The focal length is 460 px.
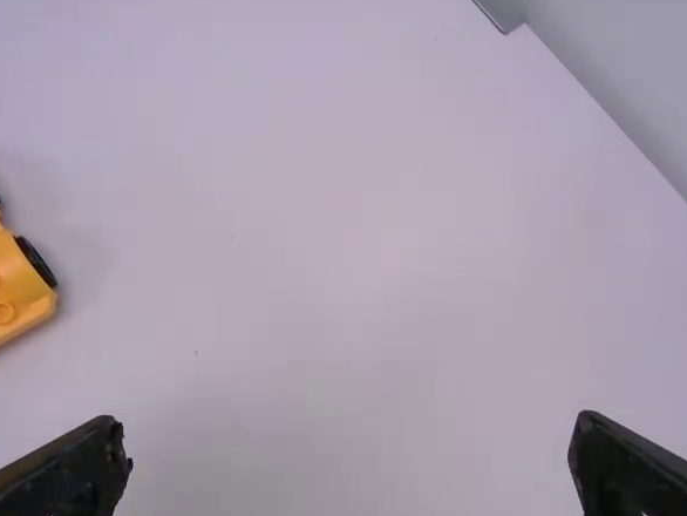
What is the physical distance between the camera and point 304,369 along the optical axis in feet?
0.777

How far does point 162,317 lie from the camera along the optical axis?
8.84 inches

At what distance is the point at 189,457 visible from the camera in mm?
208

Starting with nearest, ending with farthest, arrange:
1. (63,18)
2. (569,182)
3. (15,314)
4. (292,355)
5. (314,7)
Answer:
(15,314), (292,355), (63,18), (314,7), (569,182)

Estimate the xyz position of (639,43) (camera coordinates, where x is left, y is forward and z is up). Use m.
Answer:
(-0.227, 0.354, 0.164)

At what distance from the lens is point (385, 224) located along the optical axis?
0.279 metres

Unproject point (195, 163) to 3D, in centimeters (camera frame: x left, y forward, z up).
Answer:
(8.2, 25.5, 5.2)

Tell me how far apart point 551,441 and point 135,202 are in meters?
0.269

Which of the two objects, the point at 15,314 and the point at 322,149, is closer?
the point at 15,314

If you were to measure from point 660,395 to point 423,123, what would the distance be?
0.791ft

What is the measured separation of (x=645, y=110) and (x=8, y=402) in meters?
0.470

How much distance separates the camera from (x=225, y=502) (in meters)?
0.207

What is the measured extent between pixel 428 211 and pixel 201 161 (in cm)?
13.9

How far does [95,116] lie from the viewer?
247 millimetres

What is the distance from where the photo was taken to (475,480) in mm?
244

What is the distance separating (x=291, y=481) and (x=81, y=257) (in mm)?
149

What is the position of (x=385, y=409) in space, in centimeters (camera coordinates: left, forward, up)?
(-2.2, 24.2, -8.1)

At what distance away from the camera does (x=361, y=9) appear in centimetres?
33.0

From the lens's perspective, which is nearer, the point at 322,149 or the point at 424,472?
the point at 424,472

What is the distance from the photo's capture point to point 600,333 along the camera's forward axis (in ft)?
0.990

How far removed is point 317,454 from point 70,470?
16.4 cm

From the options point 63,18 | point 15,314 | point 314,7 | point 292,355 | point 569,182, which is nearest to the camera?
point 15,314

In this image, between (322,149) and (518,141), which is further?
(518,141)
